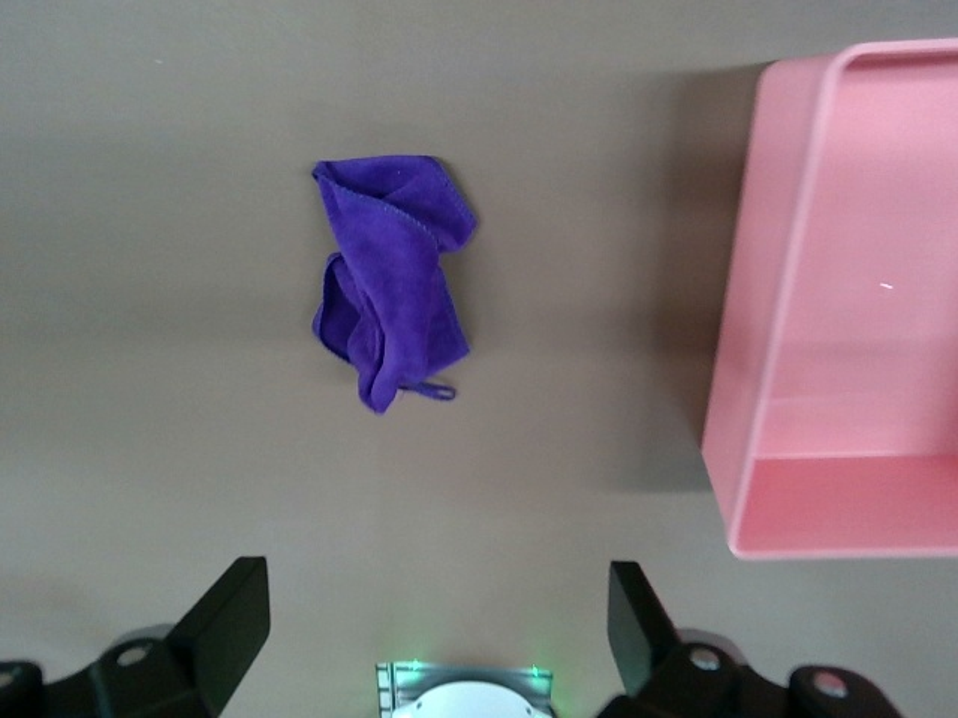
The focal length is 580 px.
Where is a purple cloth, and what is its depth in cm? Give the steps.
Location: (392, 298)
Opposite edges: (395, 156), (395, 395)
Size in the image = 395 - 156 = 239 px
True size ≈ 15.6 cm
Distance = focal length * true size / size in the image = 580 * 15.6 / 239 = 37.9 cm
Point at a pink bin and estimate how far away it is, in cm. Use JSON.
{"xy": [750, 374], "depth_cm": 36.5}
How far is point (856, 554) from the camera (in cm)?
40.0
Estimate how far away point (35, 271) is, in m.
0.423
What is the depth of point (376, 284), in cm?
35.9
